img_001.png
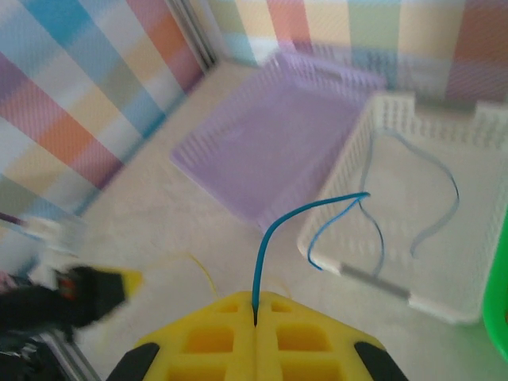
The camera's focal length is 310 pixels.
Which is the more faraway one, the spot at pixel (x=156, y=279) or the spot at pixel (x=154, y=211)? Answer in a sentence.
The spot at pixel (x=154, y=211) is deeper.

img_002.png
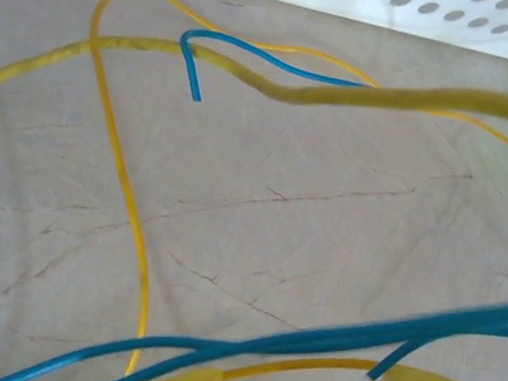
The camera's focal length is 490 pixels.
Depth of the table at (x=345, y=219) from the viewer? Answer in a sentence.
The camera is 7.1 in from the table at (x=345, y=219).

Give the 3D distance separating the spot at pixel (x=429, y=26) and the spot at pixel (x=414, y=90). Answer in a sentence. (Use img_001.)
It comes to 5.1 in.

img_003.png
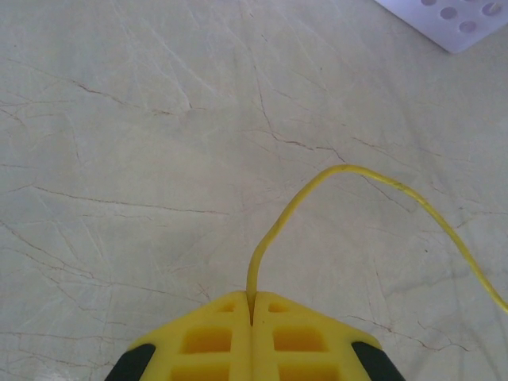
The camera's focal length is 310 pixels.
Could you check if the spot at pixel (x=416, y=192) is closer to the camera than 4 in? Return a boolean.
False

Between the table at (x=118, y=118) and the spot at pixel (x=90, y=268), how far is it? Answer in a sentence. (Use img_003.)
It's about 2.8 in.

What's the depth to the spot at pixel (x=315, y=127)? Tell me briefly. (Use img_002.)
Looks like 7.5 in.

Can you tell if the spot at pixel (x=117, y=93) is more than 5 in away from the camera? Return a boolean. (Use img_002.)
True

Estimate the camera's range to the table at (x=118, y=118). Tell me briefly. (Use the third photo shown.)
Around 6.0 in.

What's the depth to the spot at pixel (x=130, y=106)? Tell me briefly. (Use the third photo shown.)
6.1 in or so.

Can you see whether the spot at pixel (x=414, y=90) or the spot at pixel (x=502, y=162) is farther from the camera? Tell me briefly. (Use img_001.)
the spot at pixel (x=414, y=90)

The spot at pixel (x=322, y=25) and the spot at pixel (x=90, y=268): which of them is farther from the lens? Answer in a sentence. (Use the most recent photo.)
The spot at pixel (x=322, y=25) is further.

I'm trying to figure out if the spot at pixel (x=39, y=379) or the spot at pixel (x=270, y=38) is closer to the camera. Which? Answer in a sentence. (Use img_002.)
The spot at pixel (x=39, y=379) is closer to the camera.

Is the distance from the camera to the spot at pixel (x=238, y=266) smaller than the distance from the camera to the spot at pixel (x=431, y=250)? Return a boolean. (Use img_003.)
True

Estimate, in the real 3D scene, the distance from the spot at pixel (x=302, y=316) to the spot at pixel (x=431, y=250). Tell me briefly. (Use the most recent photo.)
5.6 in or so.

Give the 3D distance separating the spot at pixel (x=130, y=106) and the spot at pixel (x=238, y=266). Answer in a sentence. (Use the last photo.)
The distance is about 3.8 in.

